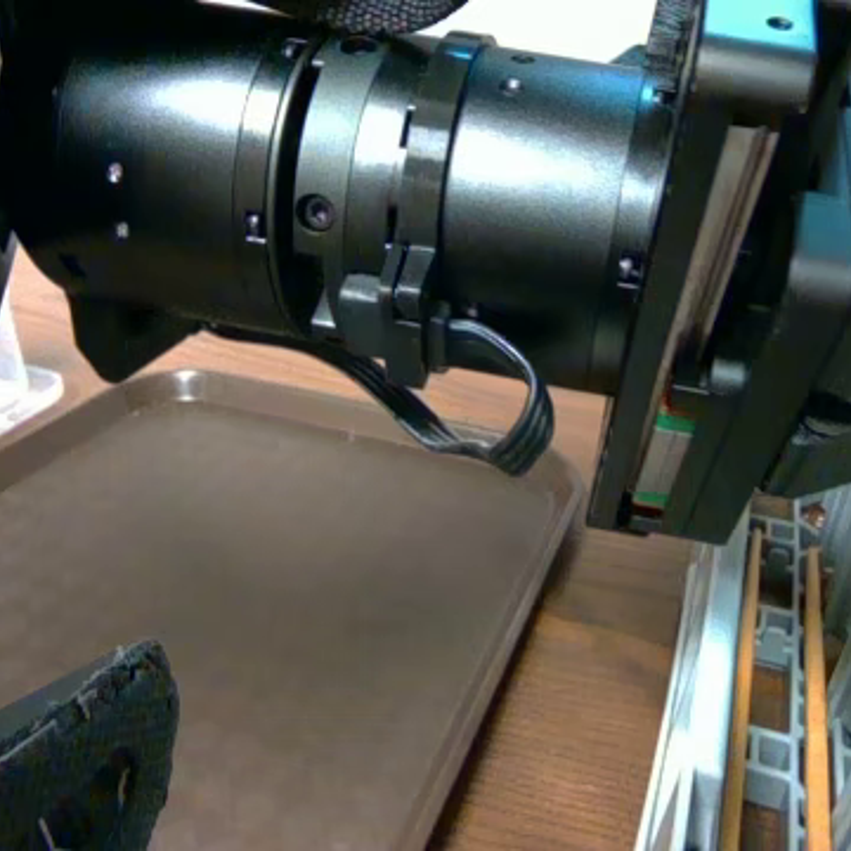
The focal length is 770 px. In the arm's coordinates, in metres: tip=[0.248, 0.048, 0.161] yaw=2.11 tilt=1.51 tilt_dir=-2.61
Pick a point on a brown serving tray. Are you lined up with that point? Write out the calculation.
Brown serving tray: at (221, 518)
Spot straight below the gripper: below the picture
Error right in the picture ≈ -0.154 m
Error up in the picture ≈ 0.248 m
Picture right, in the arm's axes = (cos(yaw), sin(yaw)) = (cos(2.11), sin(2.11)) = (-0.513, 0.858)
Picture up, in the arm's axes = (-sin(yaw), cos(yaw)) = (-0.858, -0.513)
Move = error right × picture right + error up × picture up = -0.154 × (-0.513, 0.858) + 0.248 × (-0.858, -0.513) = (-0.134, -0.259) m
Goal = tip + move = (0.248, 0.048) + (-0.134, -0.259) = (0.114, -0.211) m
Distance to move = √((-0.134)² + (-0.259)²) = 0.292 m
Lined up (within 0.02 m)? 0.292 ≥ 0.02, so no
